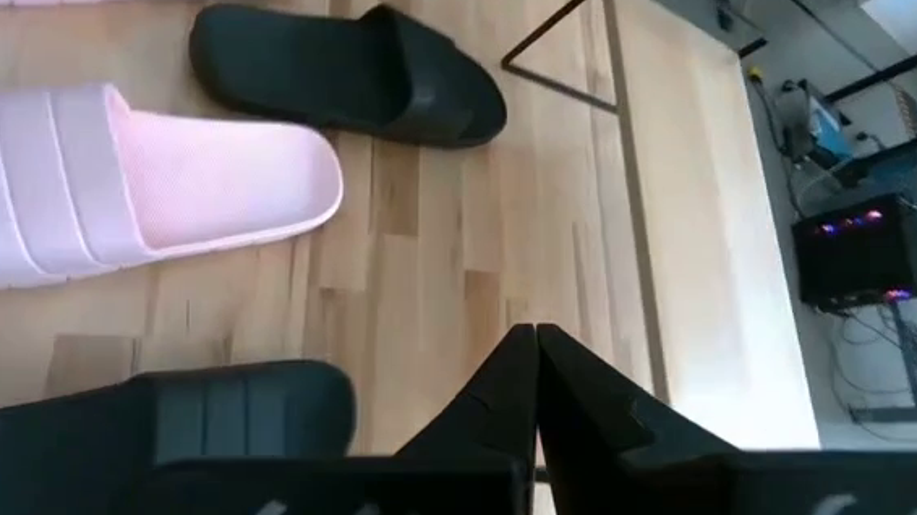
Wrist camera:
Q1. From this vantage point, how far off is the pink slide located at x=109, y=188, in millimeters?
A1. 261 mm.

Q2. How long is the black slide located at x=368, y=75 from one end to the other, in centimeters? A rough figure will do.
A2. 25 cm.

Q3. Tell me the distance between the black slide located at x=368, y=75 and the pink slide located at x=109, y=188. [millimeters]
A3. 208 mm.

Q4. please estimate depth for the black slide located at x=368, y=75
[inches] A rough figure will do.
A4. 16 in.

